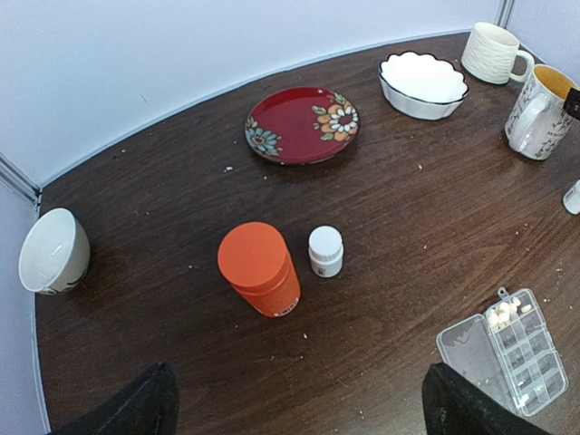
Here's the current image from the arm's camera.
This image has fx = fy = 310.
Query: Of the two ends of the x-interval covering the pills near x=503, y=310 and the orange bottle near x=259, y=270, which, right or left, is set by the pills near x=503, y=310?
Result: right
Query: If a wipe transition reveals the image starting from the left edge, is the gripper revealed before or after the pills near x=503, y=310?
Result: before
